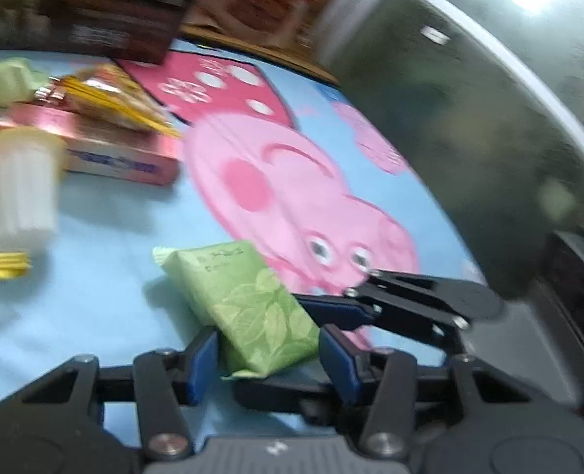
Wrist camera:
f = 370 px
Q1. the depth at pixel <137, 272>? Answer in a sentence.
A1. The camera is 16.9 cm from pixel <137, 272>.

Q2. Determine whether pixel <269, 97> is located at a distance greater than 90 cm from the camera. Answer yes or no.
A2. No.

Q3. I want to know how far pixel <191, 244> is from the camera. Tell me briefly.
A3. About 20.1 cm from the camera.

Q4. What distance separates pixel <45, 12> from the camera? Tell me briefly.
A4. Roughly 19.8 cm from the viewpoint.

